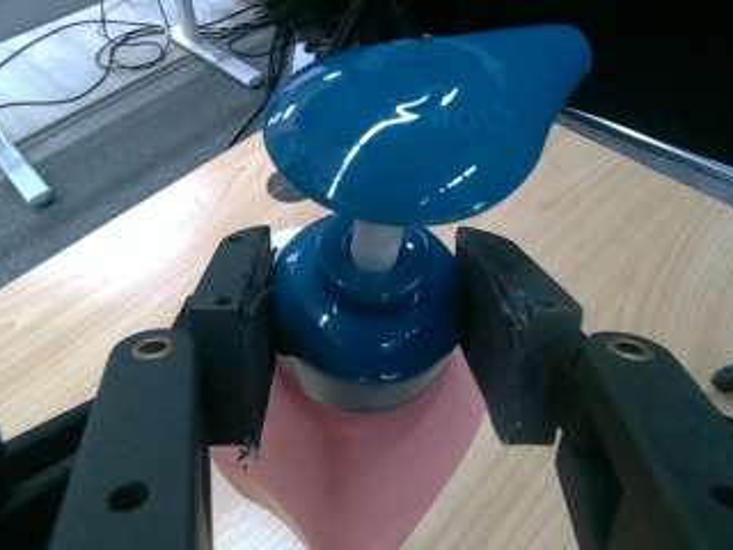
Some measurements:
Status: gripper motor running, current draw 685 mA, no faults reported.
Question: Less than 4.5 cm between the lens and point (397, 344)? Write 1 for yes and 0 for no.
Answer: 0

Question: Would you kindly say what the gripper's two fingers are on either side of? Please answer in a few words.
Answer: The bottle's blue collar

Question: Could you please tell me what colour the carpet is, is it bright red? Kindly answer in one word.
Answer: Grey

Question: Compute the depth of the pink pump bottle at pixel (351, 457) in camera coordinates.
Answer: Around 9.8 cm

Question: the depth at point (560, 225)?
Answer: Around 44.0 cm

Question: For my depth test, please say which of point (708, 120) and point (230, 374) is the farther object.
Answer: Point (708, 120)

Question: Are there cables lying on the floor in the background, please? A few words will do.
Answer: Yes, there are cables.

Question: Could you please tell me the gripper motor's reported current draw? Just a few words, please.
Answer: 685 mA

